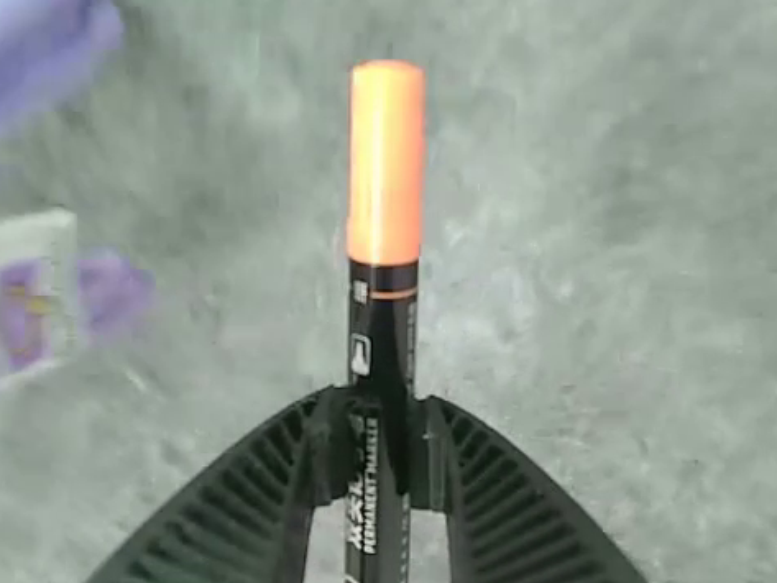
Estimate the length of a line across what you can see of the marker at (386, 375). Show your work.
Physical size ≈ 1.1 cm
Edges: (349, 374), (413, 376)
Size in the image = √((413 - 349)² + (376 - 374)²) = 64 px
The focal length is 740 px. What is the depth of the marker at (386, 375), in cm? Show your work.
Distance from the camera = focal length · physical size / size in the image = 740 · 1.1 / 64 = 12.7 cm
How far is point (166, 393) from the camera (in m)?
0.230
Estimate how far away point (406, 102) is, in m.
0.116
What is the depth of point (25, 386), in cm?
22.8
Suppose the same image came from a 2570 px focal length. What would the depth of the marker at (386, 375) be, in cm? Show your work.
Distance from the camera = focal length · physical size / size in the image = 2570 · 1.1 / 64 = 44.2 cm
